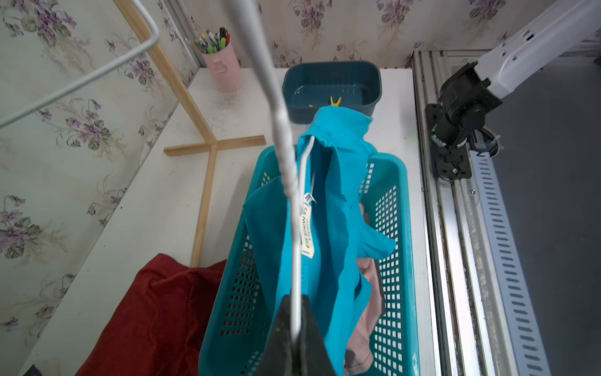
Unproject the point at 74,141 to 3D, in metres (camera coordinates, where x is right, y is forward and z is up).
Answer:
(-0.486, 0.460, 0.089)

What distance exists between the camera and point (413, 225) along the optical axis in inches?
16.48

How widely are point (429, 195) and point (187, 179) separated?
0.561 metres

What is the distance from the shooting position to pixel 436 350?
0.330 meters

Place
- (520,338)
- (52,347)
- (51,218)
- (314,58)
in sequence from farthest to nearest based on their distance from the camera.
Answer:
1. (314,58)
2. (51,218)
3. (52,347)
4. (520,338)

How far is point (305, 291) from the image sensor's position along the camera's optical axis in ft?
0.408

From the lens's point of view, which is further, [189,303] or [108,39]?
[108,39]

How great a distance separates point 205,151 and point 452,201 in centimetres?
58.9

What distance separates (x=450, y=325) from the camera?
1.116 ft

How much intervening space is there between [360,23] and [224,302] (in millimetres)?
735

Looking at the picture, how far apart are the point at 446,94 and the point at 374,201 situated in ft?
0.796

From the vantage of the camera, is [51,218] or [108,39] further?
[108,39]

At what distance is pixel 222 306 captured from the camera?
29.5cm

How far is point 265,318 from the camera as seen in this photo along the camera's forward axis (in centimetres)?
36.9

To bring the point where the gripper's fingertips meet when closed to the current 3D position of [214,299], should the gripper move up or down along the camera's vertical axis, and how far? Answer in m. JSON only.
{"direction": "down", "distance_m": 0.141}

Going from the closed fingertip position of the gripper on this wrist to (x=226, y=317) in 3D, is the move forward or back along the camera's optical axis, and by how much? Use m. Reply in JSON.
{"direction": "forward", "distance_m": 0.206}

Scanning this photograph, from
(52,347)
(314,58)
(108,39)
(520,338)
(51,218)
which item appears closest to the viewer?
(520,338)

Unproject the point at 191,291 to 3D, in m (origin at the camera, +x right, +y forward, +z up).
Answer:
(-0.190, 0.378, -0.178)

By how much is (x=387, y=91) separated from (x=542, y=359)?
568 mm

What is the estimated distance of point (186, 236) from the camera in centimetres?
45.8

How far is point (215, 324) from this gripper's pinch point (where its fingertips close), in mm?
250

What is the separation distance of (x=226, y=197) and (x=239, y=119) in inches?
9.14

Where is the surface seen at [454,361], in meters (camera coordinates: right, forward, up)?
(0.240, 0.319, -0.250)

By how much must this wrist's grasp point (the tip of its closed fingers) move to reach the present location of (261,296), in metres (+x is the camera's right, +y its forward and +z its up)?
(-0.065, 0.288, -0.139)

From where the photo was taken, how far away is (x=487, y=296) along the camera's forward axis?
348 millimetres

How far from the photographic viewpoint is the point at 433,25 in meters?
0.586

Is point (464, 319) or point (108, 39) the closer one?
point (464, 319)
